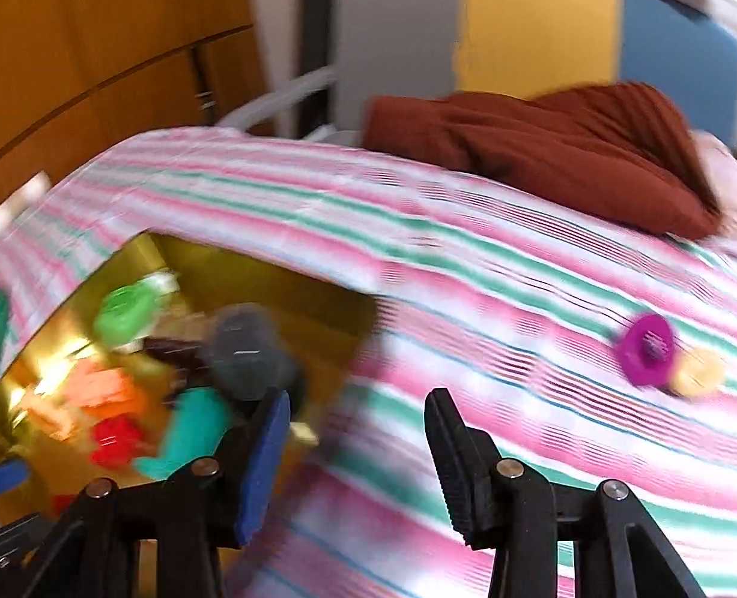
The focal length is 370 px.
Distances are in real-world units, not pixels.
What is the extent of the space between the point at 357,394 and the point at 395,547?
0.092 m

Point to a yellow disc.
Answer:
(701, 372)

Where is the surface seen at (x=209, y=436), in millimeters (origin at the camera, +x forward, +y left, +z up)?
(189, 91, -79)

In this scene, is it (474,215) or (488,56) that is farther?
(488,56)

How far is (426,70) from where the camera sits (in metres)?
0.805

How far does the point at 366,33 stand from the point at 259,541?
3.502ft

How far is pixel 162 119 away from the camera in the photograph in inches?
37.35

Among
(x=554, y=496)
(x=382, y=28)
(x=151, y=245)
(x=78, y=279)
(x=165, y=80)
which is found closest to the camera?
(x=554, y=496)

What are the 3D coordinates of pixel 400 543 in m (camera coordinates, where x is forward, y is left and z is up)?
(0.168, -0.018, -0.132)

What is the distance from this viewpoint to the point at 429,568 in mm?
157

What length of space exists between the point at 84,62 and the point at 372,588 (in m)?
1.201

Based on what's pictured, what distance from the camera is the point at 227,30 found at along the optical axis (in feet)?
3.349

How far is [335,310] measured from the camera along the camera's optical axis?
24.9cm

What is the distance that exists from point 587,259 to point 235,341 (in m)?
0.314

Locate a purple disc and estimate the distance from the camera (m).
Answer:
[647, 351], 0.220 m

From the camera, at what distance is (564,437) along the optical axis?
204mm

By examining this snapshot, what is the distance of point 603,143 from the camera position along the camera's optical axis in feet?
1.184

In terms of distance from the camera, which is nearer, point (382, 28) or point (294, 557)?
point (294, 557)

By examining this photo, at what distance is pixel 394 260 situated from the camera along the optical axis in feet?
1.055
